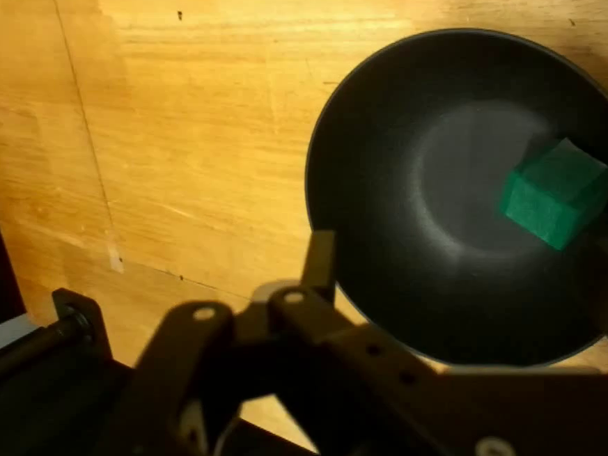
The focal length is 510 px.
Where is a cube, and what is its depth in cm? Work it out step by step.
Pixel: (558, 194)
Opposite edges: (529, 232), (583, 151)
Size in the image = √((583 - 529)² + (232 - 151)²) = 97 px
Actual size ≈ 4.6 cm
Distance from the camera = focal length × actual size / size in the image = 510 × 4.6 / 97 = 24.2 cm
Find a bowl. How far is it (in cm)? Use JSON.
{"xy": [372, 160], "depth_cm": 30.1}
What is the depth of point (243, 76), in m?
0.362
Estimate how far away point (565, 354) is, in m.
0.243
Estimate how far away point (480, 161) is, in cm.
29.2
